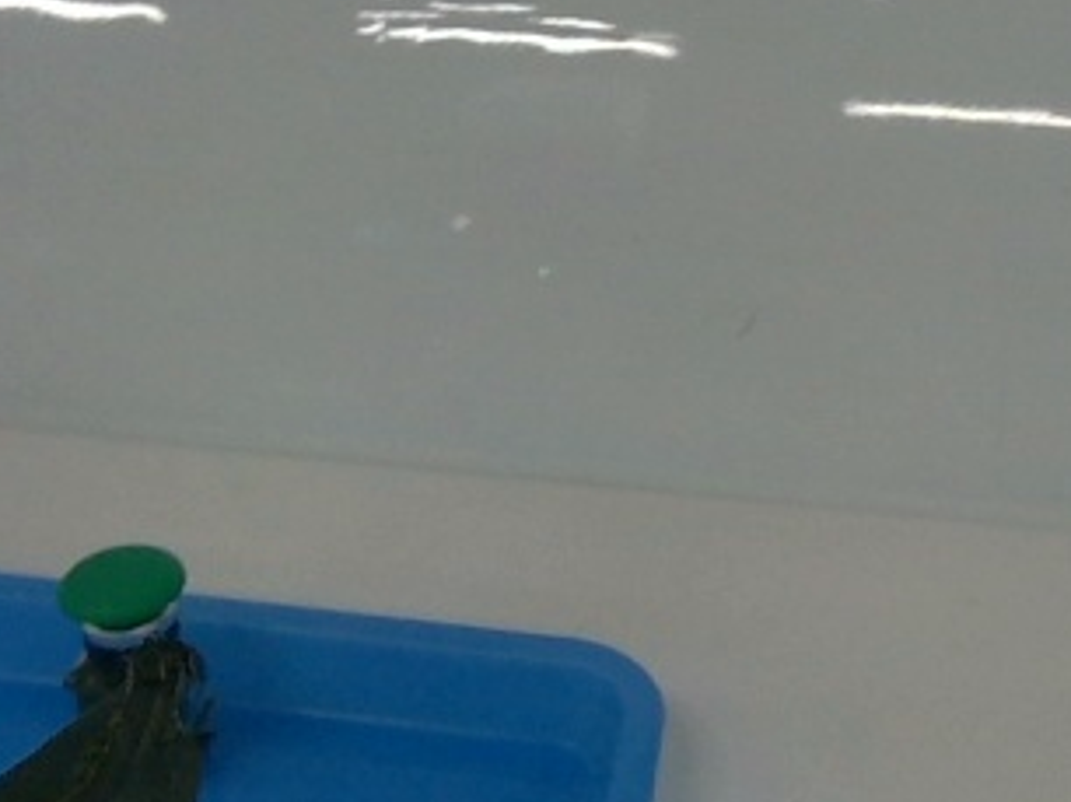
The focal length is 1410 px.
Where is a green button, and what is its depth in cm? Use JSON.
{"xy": [131, 586], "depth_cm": 43.4}
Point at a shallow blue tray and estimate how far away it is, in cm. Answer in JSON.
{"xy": [425, 789], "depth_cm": 46.5}
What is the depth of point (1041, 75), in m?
0.598
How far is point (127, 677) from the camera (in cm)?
43.4
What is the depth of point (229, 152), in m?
0.642
